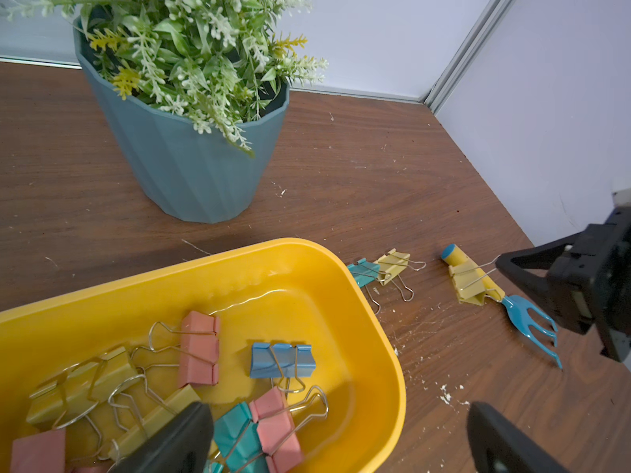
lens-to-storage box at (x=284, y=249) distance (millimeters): 222
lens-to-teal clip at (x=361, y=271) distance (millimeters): 293
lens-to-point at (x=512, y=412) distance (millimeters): 272
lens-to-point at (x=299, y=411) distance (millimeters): 212
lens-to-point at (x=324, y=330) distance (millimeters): 252
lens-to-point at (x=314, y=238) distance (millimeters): 313
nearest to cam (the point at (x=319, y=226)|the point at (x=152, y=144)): point at (x=152, y=144)
